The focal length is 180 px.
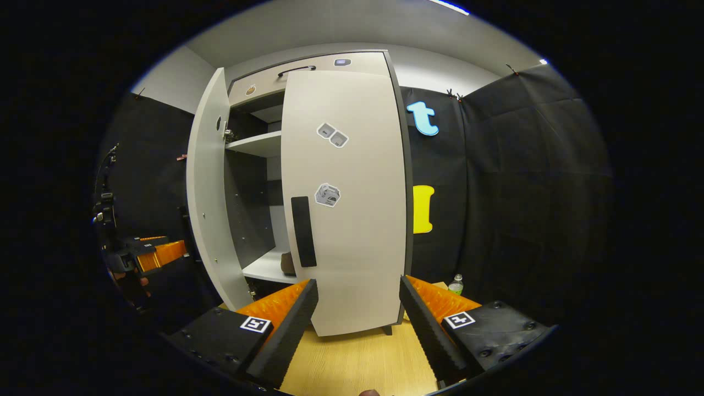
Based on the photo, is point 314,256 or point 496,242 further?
point 496,242

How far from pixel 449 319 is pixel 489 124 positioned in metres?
1.22

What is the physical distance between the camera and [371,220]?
1.191 feet

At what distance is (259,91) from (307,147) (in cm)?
30.1

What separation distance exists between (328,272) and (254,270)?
1.000 feet

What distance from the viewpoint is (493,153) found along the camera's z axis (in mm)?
770

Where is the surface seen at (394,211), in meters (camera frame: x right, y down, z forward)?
(0.090, 0.023, 0.374)

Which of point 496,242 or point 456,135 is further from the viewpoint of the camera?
point 456,135

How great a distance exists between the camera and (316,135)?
12.65 inches

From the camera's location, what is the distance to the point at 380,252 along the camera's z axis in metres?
0.37

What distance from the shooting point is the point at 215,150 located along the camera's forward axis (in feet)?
1.15

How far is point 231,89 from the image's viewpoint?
1.139 feet

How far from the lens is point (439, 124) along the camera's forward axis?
1.01 metres

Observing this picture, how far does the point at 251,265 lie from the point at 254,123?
1.941 ft

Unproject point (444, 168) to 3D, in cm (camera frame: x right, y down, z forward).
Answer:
(60.0, -25.1, 103.0)

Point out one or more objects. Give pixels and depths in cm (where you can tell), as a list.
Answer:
- brown shoe [286, 263]: 45.7 cm
- light grey shoe cabinet [308, 63]
- small green bottle [455, 285]: 56.4 cm

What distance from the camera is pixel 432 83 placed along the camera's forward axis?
100.8 centimetres

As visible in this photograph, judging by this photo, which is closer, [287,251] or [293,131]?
[293,131]
